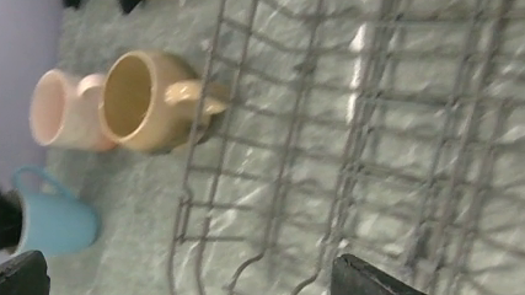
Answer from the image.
how much do we shift the wrist sideways to center the fingers on the mug at <130, 102>
I need it in inches. Roughly is fine. 3 to the left
how much do we shift the wrist sideways to center the fingers on the dish rack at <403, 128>
I need it in inches. Roughly is fine. 6 to the right
Distance from the jaw tips to the mug at <130, 102> along the approach axis in inches? Roughly is fine. Leave out the unit. 12
How far in front of the tool tip does the dish rack sit along the gripper's pointing direction, ignoring sideways offset in inches? Roughly is fine. Leave out the unit. 7
